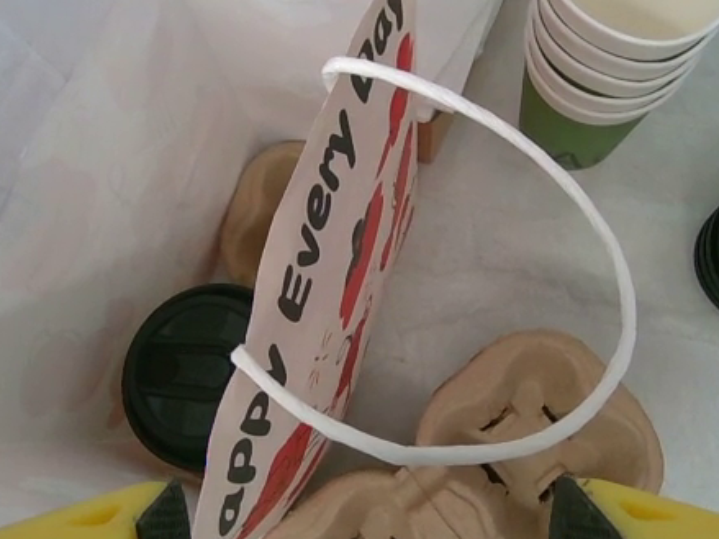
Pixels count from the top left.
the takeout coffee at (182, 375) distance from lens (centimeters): 30.0
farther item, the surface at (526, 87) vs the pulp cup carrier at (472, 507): surface at (526, 87)
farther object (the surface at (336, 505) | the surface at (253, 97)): surface at (253, 97)
